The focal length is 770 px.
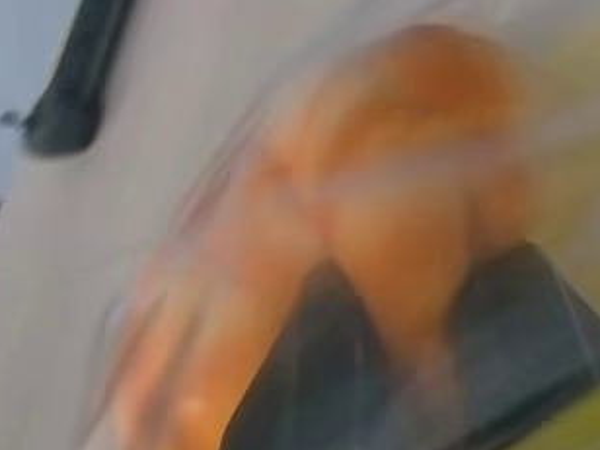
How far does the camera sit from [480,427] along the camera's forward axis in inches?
3.51

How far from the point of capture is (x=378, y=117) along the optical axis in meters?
0.172

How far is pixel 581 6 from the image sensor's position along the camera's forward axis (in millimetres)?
162

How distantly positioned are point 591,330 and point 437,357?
0.074 feet

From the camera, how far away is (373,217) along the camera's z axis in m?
0.147

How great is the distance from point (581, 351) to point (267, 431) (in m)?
0.050

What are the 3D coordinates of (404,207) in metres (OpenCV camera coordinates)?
(0.020, -0.003, 0.143)

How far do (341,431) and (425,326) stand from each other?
0.021 m

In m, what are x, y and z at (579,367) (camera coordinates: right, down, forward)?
(0.033, 0.017, 0.090)

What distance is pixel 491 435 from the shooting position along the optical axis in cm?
8.5

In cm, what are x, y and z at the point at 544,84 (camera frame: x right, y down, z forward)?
(5.0, -2.9, 15.4)

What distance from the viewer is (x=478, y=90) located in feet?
0.521

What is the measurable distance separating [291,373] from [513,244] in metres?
0.042

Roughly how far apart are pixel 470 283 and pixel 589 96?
0.169ft

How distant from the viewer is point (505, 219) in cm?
13.3

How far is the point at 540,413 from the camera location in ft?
0.274

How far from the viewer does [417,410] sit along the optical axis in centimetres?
10.3
